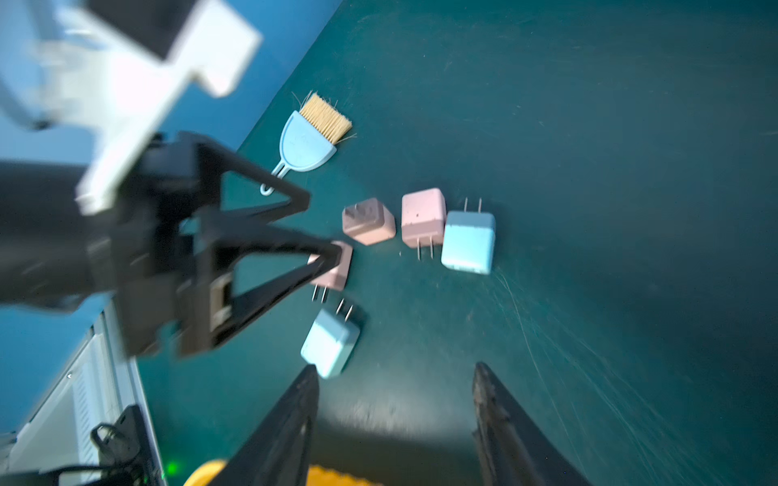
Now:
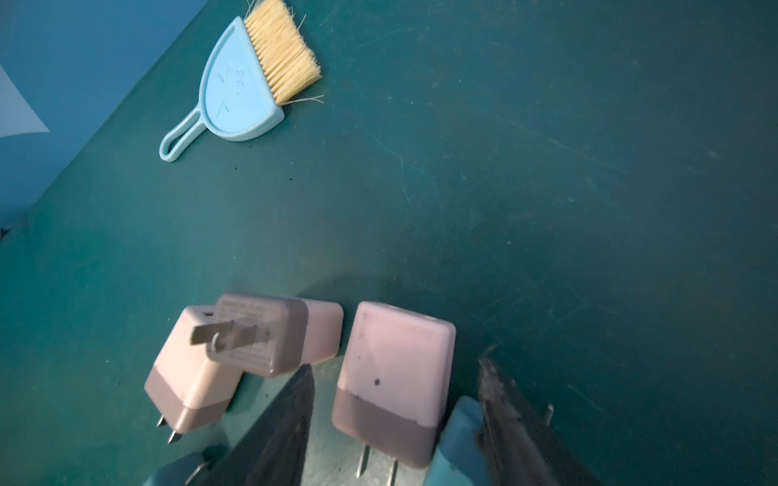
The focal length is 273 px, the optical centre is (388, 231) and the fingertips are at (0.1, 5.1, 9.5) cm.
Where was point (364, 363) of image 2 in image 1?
[410, 212]
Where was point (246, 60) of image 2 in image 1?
[306, 130]
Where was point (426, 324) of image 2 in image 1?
[430, 190]
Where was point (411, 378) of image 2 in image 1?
[429, 207]
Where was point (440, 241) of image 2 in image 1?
[429, 171]
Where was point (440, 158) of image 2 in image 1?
[421, 141]
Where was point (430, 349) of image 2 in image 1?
[434, 196]
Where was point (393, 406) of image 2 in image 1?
[425, 219]
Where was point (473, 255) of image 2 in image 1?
[444, 170]
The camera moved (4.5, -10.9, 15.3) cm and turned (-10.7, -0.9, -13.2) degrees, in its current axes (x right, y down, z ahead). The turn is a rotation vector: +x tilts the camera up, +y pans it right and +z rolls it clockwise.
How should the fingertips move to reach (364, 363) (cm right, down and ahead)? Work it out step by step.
In image 1: (410, 212)
Lens distortion: small
Without the rotation = (410, 212) rotated by (10.7, 0.9, 13.2) degrees = (425, 166)
Shift in y = 166 - 363 = -197 px
Pixels from centre = 166 - 231 = -65 px
Depth = (focal length · move down - pixels from centre · move ahead) / shift = (273 · (-10.9) - (-65) · 15.3) / (-197) = (-2975.7 - (-994.5)) / (-197) = -1981.2 / (-197) = 10.1 cm
Right of the camera ≈ -0.9 cm
Down from the camera ≈ 4.6 cm
Offset = (right, down, depth) - fingertips = (-0.9, 4.6, 10.1) - (0.1, 5.1, 9.5) = (-1.0, -0.5, 0.6) cm
Would closing now pinch that exact spot? maybe
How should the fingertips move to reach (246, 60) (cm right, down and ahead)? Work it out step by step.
In image 1: (306, 130)
Lens distortion: small
Without the rotation = (306, 130) rotated by (10.7, 0.9, 13.2) degrees = (336, 50)
Shift in x = 336 - 246 = 90 px
Pixels from centre = 336 - 388 = -52 px
Depth = (focal length · move right - pixels from centre · move ahead) / shift = (273 · 4.5 - (-52) · 15.3) / 90 = (1228.5 - (-795.6)) / 90 = 2024.1 / 90 = 22.5 cm
Right of the camera ≈ -11.7 cm
Down from the camera ≈ -13.1 cm
Offset = (right, down, depth) - fingertips = (-11.7, -13.1, 22.5) - (0.1, 5.1, 9.5) = (-11.8, -18.2, 13.0) cm
Would closing now pinch that exact spot? no
